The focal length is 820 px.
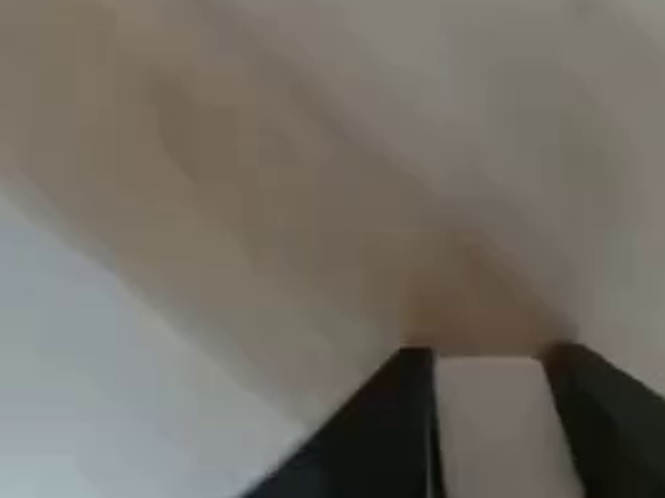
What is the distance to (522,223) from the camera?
4.01 inches

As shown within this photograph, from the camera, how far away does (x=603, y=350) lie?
109 mm

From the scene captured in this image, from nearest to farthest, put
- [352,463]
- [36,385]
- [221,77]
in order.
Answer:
[352,463], [221,77], [36,385]

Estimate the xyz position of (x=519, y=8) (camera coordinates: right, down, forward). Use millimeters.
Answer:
(21, -27, 91)

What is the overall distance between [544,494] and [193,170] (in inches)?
2.19

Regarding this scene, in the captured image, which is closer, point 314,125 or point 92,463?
point 314,125

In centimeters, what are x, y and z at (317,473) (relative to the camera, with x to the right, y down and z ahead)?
(-0.1, 1.9, 7.0)

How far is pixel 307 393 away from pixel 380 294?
0.019 m

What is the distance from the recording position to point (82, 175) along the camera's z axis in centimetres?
10.4

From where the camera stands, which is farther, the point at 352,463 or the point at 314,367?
the point at 314,367

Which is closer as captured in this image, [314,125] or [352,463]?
[352,463]

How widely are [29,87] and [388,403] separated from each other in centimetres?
5.6

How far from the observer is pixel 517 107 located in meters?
0.096

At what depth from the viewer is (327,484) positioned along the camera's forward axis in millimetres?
68

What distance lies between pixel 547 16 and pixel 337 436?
52 millimetres

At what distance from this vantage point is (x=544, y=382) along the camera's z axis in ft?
0.327

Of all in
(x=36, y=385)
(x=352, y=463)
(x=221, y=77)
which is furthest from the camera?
(x=36, y=385)

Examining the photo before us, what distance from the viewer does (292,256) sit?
10.6 cm

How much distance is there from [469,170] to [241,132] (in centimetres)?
2.8

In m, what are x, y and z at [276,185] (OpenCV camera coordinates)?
(-0.007, -0.008, 0.102)

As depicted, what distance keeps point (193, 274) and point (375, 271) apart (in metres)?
0.024

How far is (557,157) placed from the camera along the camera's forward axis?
98 mm

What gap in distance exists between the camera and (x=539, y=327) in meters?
0.108
